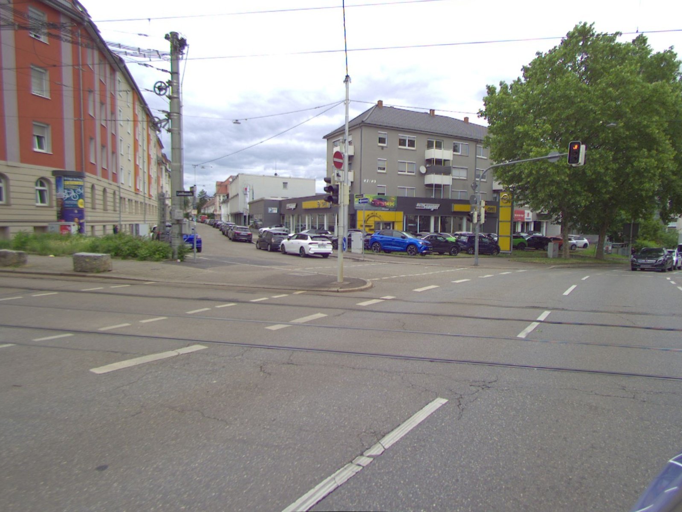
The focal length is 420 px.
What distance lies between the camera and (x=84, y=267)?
13264 millimetres

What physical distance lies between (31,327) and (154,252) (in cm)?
1012

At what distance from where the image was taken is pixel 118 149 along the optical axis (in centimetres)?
3976

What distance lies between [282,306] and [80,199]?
2693 cm

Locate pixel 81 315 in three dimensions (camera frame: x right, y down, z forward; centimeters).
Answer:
(-472, 104, 773)

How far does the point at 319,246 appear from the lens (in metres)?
25.0

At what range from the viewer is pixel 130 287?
1109 centimetres

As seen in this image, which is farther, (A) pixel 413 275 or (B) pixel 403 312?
(A) pixel 413 275

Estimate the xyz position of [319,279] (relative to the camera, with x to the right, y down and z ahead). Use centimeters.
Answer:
(-65, 68, 1267)

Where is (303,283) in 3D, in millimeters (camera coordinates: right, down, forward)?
(-1079, 746, 12145)

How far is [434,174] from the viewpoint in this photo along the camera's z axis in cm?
4823

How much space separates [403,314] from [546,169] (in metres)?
22.8

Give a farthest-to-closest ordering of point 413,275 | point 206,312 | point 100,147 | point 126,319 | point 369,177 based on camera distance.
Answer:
1. point 369,177
2. point 100,147
3. point 413,275
4. point 206,312
5. point 126,319

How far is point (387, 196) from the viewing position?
42.3 metres

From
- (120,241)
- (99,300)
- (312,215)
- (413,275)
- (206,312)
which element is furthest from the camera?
(312,215)

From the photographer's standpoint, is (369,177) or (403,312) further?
(369,177)

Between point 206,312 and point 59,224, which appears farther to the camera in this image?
point 59,224

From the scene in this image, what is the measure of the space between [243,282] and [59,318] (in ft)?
17.0

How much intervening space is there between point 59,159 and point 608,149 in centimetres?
3625

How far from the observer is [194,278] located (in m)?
12.7

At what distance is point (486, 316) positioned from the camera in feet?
27.1

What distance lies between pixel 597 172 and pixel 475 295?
75.1 ft

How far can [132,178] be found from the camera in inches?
1841
